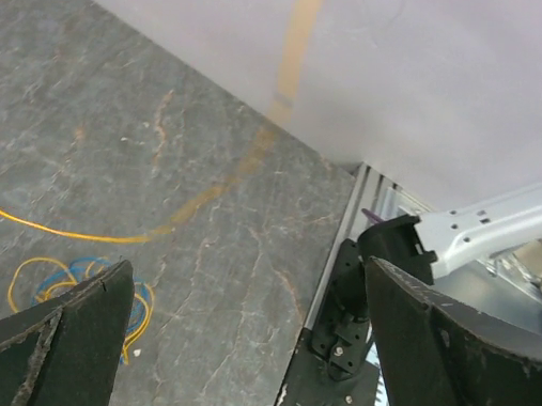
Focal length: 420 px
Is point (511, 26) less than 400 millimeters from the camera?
no
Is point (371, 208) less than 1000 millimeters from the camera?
yes
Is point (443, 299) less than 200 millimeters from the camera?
yes
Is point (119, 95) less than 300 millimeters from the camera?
no
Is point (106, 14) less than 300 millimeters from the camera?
no
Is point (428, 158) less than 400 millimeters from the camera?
no
